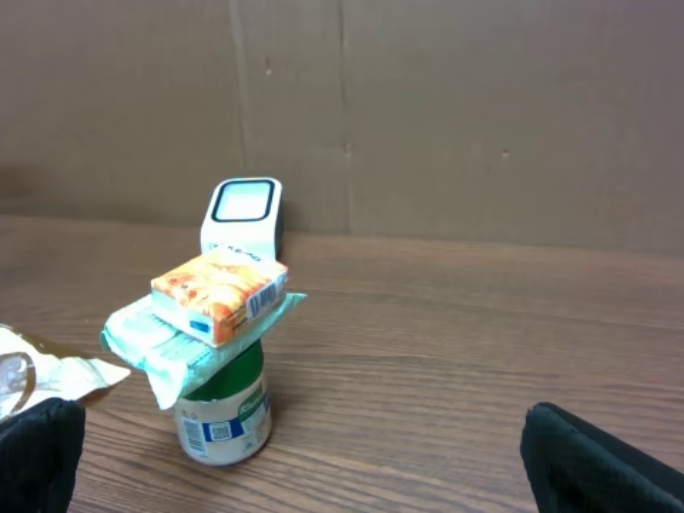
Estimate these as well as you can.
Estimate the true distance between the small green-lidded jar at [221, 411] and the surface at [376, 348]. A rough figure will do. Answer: 17 centimetres.
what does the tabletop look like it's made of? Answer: wood, or something with a wood-grain finish
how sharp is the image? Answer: a bit soft and slightly blurry
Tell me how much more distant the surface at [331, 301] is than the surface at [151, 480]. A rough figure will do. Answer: 20 centimetres.
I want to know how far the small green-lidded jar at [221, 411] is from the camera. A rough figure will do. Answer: 28 centimetres.
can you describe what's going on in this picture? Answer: a few small packaged items are stacked on top of a jar on a brown wood-grain table, with a white device that has a square screen-like face behind them. a shiny white and brown wrapper sits off to the left, and dark gripper fingers poke in at the bottom corners. the right side of the table is mostly empty, and there's a plain brown wall at the back.
